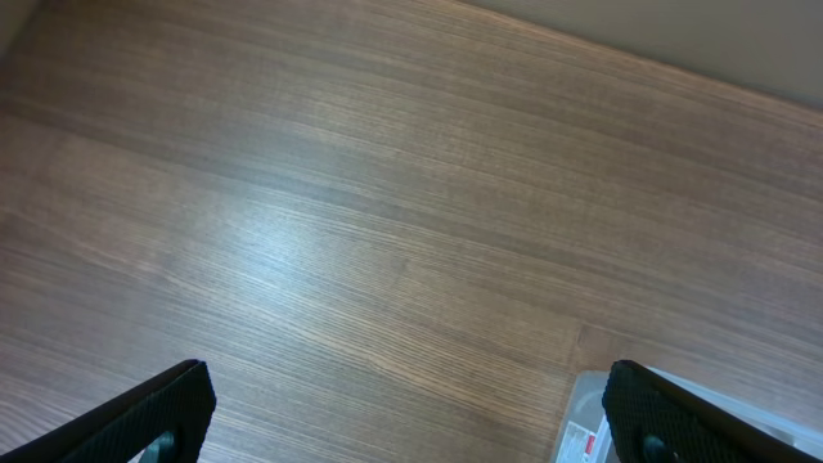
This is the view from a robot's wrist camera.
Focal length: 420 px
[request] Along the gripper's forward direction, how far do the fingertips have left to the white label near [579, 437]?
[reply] 0.163 m.
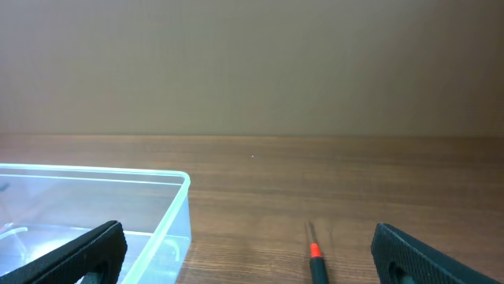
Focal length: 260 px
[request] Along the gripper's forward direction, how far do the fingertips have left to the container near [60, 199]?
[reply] 0.223 m.
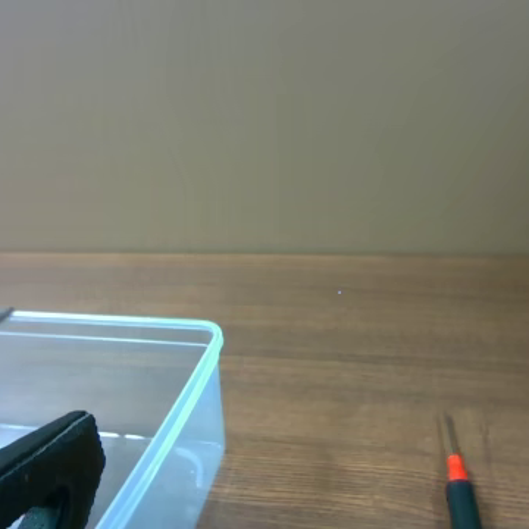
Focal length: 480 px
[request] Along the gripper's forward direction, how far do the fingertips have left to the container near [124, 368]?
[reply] 0.207 m.
